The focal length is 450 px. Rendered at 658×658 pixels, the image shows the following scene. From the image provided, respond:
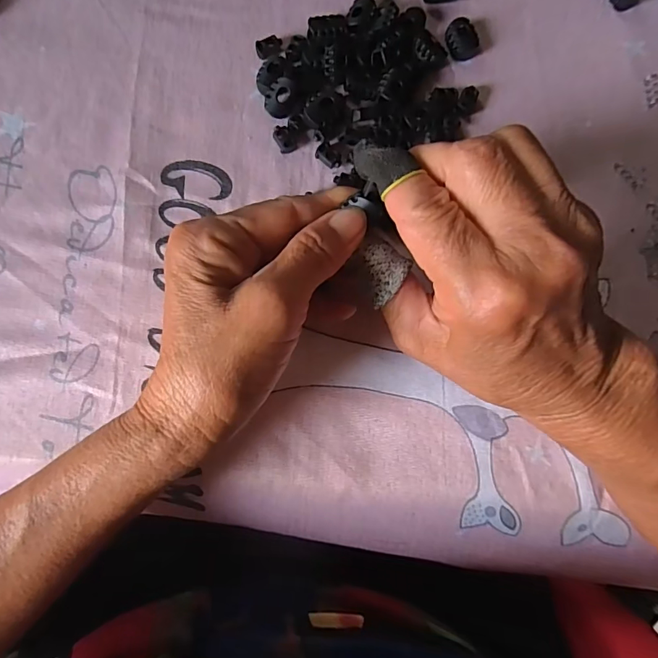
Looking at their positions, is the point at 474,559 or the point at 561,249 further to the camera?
the point at 474,559

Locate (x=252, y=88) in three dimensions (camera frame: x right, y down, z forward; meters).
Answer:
(-0.047, -0.143, 0.252)

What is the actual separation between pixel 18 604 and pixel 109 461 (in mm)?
72

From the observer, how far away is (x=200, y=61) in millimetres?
249

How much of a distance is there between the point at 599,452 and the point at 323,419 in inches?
4.80

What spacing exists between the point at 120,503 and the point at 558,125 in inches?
11.89

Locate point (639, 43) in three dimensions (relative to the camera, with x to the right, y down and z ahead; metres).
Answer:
(0.182, -0.172, 0.283)

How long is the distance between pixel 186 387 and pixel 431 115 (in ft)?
0.669

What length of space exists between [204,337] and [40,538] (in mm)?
102

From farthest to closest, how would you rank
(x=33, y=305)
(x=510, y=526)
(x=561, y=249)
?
(x=510, y=526) → (x=33, y=305) → (x=561, y=249)

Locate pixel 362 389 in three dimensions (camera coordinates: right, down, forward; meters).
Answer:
(0.016, 0.031, 0.247)

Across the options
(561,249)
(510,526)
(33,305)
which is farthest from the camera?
(510,526)

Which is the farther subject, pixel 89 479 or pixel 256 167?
pixel 256 167

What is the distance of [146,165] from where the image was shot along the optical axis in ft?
0.784

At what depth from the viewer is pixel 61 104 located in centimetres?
23.6

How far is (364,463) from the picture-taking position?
0.243 meters

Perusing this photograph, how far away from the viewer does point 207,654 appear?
0.225 metres

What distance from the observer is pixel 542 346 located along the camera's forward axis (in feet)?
0.604

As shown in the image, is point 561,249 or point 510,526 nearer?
point 561,249

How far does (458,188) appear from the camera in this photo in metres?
0.175

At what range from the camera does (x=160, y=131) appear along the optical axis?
24.3cm

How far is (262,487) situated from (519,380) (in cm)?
13.4

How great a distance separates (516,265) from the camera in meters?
0.163
